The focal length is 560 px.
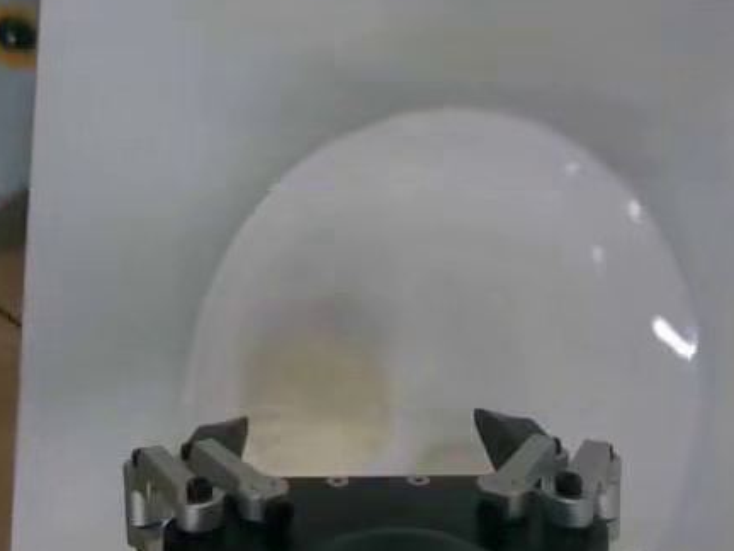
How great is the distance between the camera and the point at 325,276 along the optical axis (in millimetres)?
317

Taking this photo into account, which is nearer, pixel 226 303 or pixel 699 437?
pixel 226 303

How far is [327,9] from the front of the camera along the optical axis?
12.98 inches

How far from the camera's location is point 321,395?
315 millimetres

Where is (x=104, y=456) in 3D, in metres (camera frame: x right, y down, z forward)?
(-0.139, 0.096, 0.286)

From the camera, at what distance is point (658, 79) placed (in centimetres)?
38.8

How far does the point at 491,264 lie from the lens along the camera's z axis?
13.59 inches

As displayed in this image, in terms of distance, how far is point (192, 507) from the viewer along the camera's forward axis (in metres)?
0.14

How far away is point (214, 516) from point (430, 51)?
0.965 ft

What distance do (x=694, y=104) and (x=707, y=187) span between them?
0.06m

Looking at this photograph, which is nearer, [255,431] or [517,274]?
[255,431]

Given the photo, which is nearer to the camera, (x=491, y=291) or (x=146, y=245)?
(x=146, y=245)

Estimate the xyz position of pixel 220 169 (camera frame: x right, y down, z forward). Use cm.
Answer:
(-8.2, -5.9, 30.9)

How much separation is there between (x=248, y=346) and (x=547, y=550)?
19.7 cm

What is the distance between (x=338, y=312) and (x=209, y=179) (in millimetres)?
103

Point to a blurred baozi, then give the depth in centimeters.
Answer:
(320, 383), 31.5 centimeters

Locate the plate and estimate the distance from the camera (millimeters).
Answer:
[505, 262], 347 millimeters

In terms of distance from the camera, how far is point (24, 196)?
770 mm

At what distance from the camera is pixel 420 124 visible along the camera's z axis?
323mm
